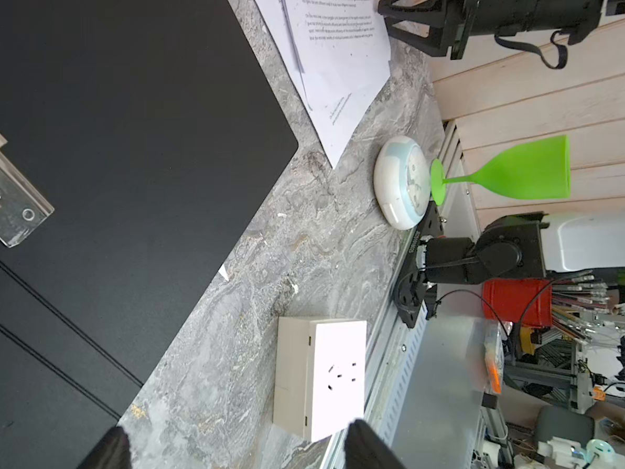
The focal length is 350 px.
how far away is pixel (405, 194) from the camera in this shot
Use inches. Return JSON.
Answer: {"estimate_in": 17.9}
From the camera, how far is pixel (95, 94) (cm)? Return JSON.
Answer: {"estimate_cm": 17.8}
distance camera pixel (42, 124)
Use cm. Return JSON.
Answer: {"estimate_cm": 15.5}
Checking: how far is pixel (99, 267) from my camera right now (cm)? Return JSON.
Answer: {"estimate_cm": 17.7}
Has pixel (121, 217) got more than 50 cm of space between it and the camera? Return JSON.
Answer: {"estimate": false}
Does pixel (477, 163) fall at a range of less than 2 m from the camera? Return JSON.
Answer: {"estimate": true}
